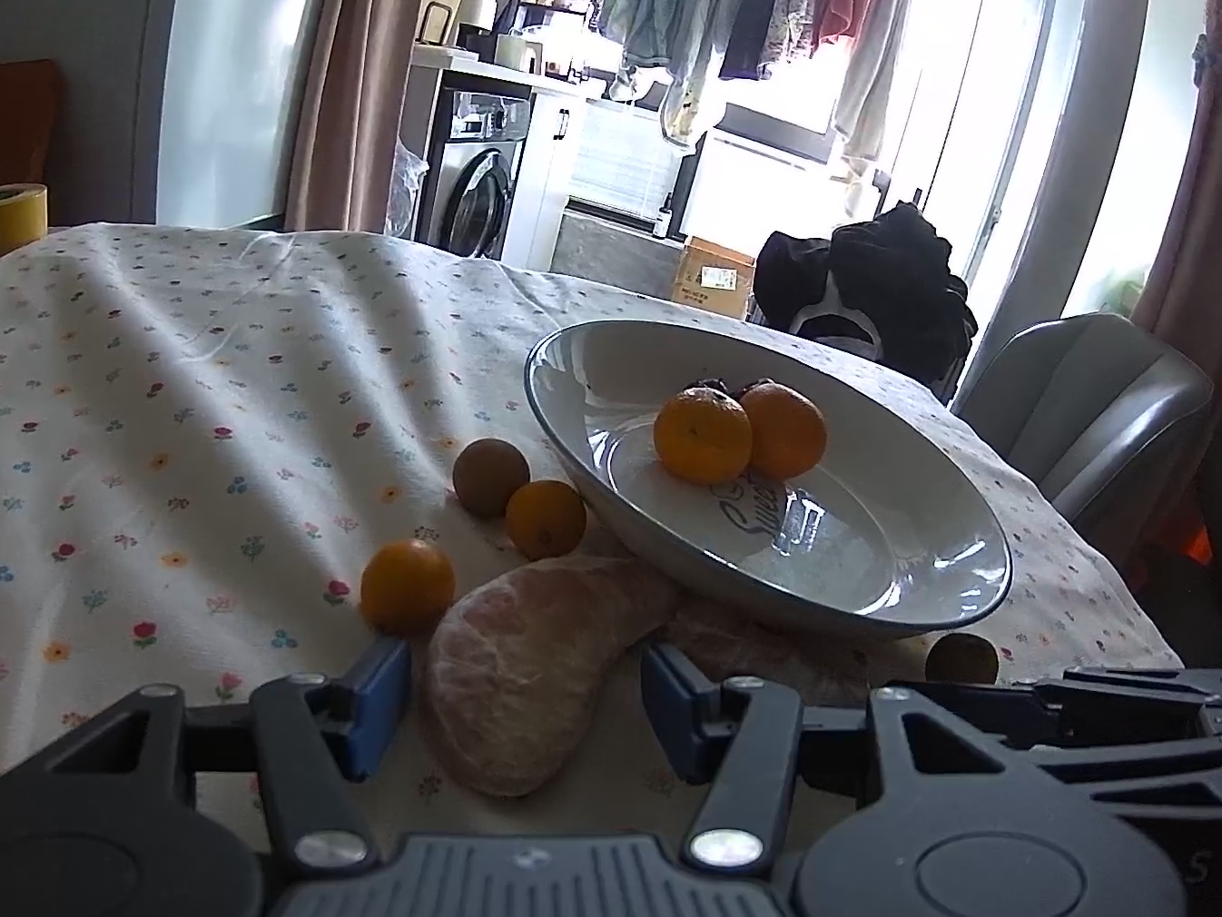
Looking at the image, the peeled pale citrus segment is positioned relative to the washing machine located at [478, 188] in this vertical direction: down.
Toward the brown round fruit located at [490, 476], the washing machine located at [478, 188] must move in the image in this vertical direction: down.
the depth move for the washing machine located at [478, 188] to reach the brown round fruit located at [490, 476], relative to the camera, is closer
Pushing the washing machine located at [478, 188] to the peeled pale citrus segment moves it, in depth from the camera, closer
